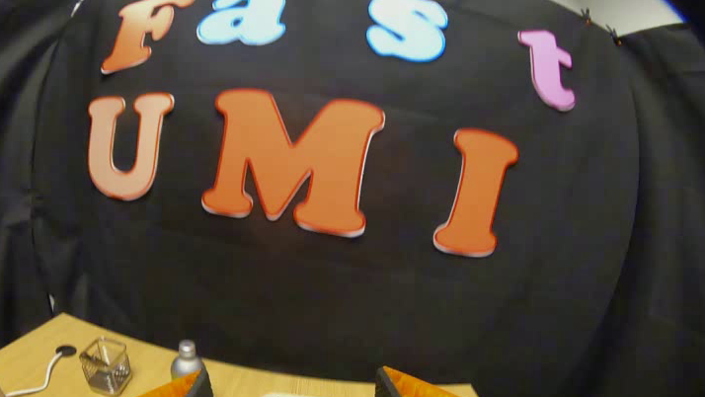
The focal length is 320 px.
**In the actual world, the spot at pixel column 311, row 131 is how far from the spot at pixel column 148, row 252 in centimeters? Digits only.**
52.9

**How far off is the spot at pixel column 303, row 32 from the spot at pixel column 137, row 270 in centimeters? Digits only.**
80.0

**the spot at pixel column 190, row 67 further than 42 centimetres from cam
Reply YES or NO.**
YES

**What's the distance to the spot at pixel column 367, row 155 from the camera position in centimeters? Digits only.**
65.4

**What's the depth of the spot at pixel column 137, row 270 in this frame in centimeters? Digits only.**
69.9

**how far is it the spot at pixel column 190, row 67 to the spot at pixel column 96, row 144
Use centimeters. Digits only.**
36.2

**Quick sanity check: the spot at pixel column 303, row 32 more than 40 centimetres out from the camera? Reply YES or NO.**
YES

